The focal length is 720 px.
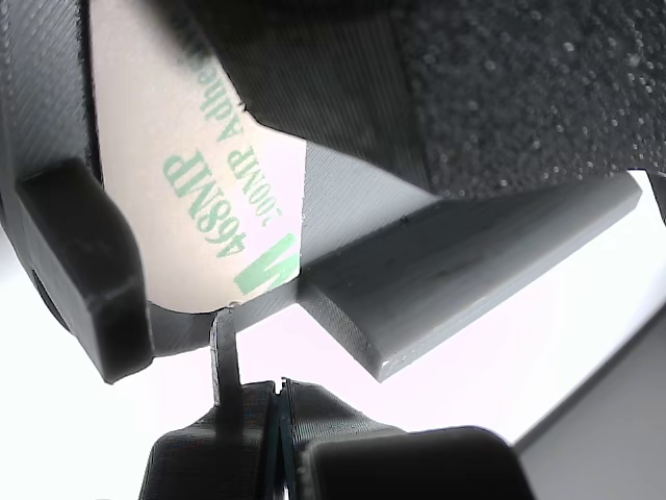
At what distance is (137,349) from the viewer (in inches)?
2.65

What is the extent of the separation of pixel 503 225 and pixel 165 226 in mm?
70

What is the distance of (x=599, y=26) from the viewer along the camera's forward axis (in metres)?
0.046

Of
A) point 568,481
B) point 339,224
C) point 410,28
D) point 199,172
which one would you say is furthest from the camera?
point 568,481

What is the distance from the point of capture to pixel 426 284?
0.120 m

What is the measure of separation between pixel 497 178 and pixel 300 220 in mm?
47

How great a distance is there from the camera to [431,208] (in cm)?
13.4

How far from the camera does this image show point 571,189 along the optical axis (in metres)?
0.148

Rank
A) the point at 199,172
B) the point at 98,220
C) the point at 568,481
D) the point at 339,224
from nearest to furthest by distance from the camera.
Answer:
the point at 98,220 → the point at 199,172 → the point at 339,224 → the point at 568,481

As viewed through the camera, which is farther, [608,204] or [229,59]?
[608,204]

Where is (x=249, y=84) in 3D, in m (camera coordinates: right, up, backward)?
(-0.009, 0.017, -0.064)

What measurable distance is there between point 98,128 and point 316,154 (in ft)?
0.125

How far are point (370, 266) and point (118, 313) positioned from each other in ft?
0.209

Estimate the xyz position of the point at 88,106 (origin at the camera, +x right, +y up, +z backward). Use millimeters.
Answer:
(-28, 17, -71)

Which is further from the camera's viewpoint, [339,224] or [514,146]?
[339,224]

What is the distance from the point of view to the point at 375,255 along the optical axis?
0.123 meters

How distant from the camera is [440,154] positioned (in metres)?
0.060

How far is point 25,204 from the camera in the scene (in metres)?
0.068

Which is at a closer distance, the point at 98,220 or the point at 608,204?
the point at 98,220

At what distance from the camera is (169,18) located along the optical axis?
7.0 centimetres

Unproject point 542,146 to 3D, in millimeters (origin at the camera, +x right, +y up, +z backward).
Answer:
(17, 11, -60)

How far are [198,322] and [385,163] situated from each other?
0.052 m

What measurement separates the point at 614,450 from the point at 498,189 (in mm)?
763
